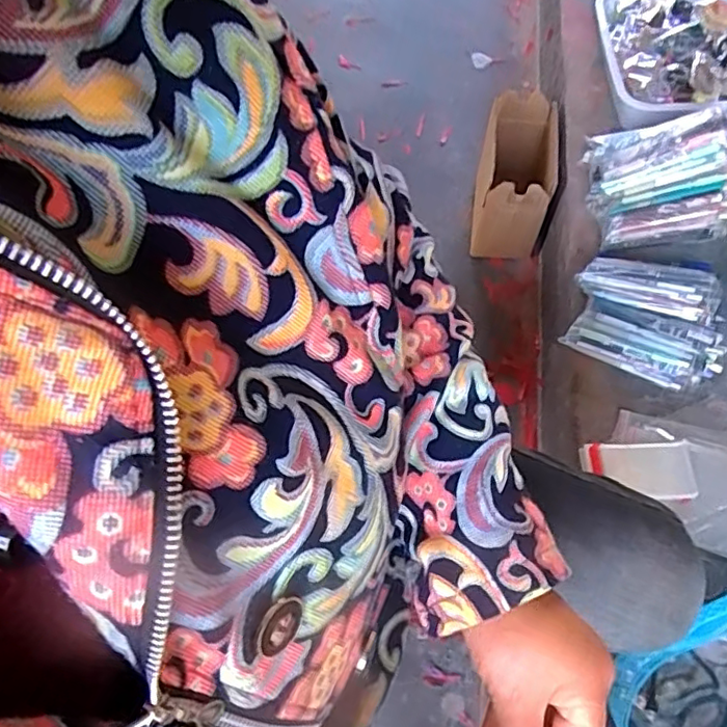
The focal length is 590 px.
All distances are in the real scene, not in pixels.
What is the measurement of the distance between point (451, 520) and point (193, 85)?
23.5 centimetres

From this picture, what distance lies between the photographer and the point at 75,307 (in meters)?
0.149

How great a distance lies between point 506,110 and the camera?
1.079 metres

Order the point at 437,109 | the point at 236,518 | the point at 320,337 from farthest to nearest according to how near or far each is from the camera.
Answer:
the point at 437,109 > the point at 320,337 > the point at 236,518

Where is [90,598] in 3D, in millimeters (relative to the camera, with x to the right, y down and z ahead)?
(-72, 63, 157)

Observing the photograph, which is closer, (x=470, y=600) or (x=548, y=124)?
(x=470, y=600)

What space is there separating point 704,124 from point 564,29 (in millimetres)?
522

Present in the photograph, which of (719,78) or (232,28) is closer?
(232,28)

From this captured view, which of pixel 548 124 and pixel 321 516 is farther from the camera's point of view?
pixel 548 124

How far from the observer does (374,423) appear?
0.265 meters

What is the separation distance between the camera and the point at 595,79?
102.5 cm

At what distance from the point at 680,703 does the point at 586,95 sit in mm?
953

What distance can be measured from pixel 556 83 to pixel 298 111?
1.072 m

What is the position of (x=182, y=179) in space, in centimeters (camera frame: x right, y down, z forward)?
(-5.6, -5.7, 18.5)

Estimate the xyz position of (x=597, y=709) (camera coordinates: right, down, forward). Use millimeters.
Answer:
(114, 168, 287)

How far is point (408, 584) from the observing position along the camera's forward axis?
391 mm

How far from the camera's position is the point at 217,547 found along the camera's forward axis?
20.9 centimetres

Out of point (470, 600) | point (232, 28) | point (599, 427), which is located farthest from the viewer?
point (599, 427)

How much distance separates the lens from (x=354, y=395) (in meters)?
0.257

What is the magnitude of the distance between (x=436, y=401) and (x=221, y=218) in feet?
0.573

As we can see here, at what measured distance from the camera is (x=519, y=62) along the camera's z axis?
54.07 inches

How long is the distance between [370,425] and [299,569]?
0.221ft

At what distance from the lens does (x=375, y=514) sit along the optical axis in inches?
10.38
